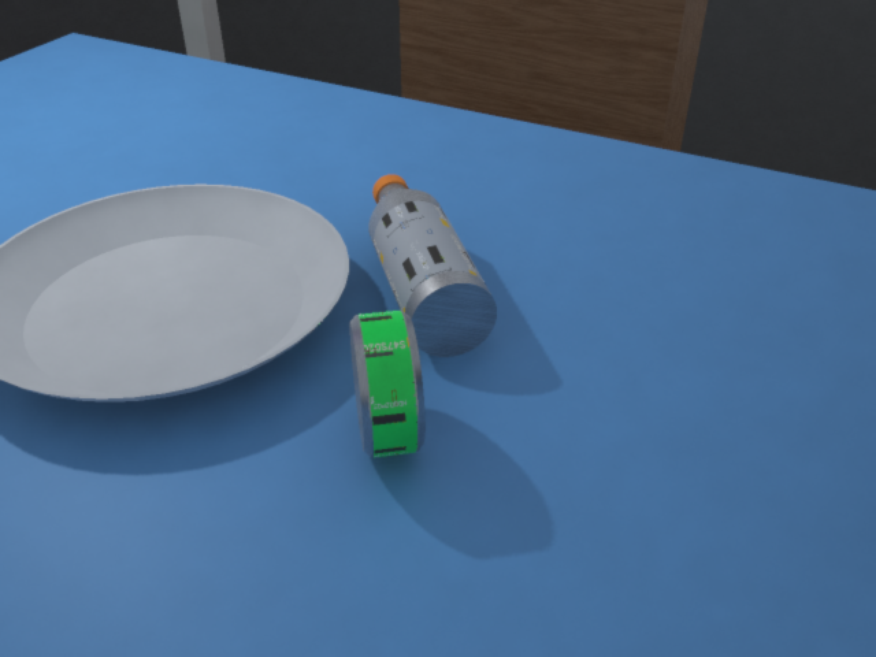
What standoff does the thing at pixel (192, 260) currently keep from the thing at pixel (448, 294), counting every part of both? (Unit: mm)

23 mm

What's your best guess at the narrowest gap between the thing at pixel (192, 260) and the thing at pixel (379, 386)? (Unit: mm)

38 mm

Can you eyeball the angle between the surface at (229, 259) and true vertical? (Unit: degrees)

90°

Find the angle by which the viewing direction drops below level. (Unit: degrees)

37°

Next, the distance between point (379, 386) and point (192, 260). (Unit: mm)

283 mm

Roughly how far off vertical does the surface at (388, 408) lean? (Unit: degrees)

22°

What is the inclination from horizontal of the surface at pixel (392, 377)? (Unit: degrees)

45°

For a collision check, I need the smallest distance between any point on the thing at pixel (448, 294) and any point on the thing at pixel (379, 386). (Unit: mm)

27 mm

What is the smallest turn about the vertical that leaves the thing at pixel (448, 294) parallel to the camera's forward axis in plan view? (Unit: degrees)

16°

